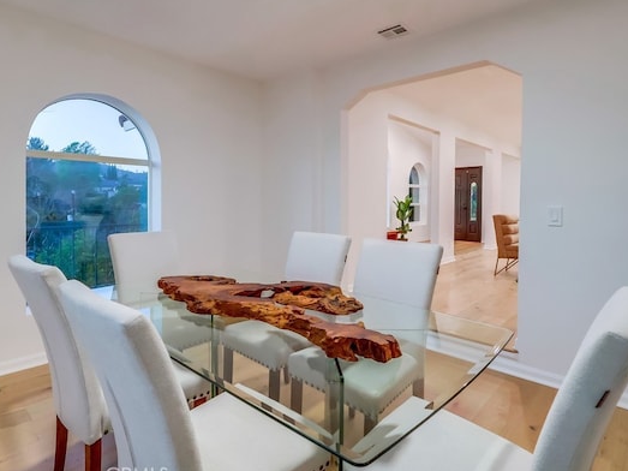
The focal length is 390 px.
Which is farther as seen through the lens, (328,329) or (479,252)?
(479,252)

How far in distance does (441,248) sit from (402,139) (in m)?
6.94

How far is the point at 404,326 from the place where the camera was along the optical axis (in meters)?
1.85

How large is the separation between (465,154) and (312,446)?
10440mm

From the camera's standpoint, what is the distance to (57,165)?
2864 millimetres

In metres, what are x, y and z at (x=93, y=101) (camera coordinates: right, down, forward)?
(-1.82, -1.10, 3.07)

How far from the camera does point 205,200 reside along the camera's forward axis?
365cm

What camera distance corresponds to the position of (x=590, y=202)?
2454 mm

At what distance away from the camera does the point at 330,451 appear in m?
1.03

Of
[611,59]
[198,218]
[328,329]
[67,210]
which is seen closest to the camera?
[328,329]

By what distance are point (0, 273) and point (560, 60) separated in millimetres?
3848

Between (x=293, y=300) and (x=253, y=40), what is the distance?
2.20m

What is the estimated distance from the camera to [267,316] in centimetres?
160

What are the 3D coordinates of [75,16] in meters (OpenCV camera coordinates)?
(-1.65, -1.51, 2.56)

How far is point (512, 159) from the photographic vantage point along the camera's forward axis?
9968 millimetres

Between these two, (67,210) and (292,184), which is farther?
(292,184)

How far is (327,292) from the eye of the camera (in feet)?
6.54

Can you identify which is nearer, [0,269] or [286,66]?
[0,269]

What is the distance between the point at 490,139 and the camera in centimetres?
846

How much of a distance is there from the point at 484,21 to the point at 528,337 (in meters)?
2.16

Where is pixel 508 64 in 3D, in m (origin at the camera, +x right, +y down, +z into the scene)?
(1.30, -1.15, 2.70)

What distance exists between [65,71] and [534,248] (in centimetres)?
348

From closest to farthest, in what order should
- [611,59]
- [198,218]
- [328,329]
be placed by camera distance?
[328,329] < [611,59] < [198,218]
